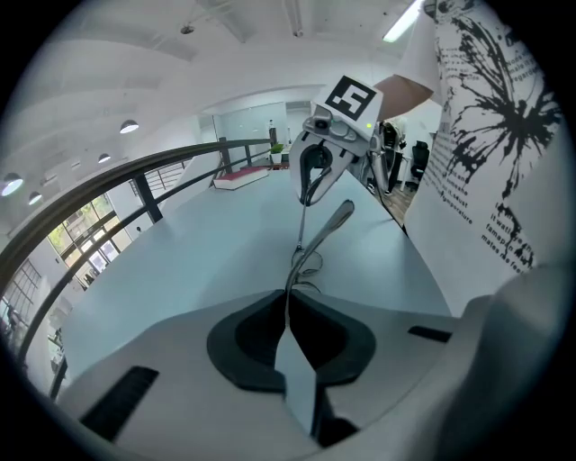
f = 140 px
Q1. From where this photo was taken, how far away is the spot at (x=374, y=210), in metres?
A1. 0.342 m

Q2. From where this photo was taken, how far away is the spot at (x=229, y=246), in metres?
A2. 0.270 m

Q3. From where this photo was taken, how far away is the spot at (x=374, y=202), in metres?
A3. 0.386 m

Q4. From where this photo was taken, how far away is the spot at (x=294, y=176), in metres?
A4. 0.201 m

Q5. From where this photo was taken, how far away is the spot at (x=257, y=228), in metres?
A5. 0.318 m

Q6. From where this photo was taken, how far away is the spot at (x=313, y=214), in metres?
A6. 0.350 m

